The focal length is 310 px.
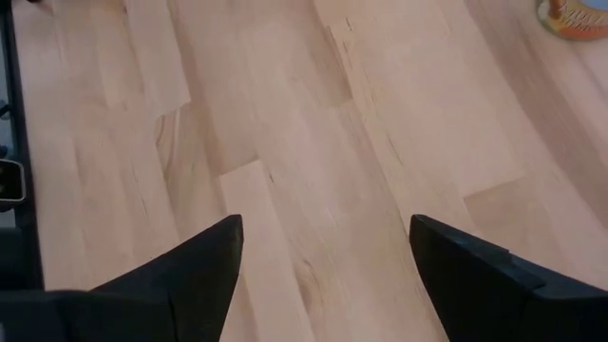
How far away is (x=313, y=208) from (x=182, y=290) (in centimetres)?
19.0

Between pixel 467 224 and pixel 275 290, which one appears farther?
pixel 275 290

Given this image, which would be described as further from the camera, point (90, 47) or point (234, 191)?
point (90, 47)

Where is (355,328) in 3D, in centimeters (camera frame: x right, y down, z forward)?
(4.1, 11.4, 22.8)

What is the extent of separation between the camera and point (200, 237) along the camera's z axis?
0.09 metres

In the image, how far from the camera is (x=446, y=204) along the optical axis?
22.9 centimetres

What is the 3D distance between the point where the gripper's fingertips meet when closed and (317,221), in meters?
0.14

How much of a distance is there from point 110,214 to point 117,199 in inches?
0.58

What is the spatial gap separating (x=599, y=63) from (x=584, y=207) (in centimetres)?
10.6

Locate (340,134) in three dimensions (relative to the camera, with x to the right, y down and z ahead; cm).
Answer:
(3.3, -3.3, 25.6)

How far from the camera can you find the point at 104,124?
0.31 m

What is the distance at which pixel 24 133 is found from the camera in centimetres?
33.6

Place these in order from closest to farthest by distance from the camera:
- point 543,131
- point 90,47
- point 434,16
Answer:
1. point 543,131
2. point 434,16
3. point 90,47

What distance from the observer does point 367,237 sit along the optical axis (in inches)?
9.32

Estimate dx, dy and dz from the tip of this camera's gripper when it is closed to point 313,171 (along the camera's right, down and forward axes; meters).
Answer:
(0.000, -0.021, 0.146)

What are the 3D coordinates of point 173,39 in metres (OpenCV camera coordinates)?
(-0.129, -0.137, 0.311)

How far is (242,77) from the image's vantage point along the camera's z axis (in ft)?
0.94

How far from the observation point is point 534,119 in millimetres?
225

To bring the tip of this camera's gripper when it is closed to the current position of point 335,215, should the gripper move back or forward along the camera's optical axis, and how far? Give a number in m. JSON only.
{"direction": "forward", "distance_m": 0.136}

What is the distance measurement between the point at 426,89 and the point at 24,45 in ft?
1.47

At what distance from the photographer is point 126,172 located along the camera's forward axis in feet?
0.97

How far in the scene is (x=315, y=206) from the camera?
250 millimetres

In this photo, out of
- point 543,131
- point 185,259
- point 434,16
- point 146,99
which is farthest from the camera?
point 146,99

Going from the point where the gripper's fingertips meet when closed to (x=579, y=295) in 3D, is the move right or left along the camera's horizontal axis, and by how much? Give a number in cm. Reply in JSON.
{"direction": "right", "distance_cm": 3.9}

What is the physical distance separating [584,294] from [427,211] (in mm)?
180

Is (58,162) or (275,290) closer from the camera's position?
(275,290)

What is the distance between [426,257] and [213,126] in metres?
0.23
